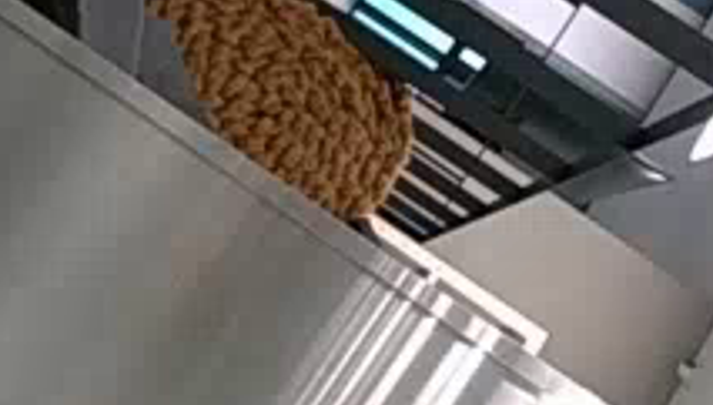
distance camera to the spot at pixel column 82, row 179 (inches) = 22
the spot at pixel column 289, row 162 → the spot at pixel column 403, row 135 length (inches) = 8
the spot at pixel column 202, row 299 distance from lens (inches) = 22
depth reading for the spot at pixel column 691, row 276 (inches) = 151
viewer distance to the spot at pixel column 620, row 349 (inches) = 137
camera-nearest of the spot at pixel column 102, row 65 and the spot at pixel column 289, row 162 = spot at pixel column 102, row 65
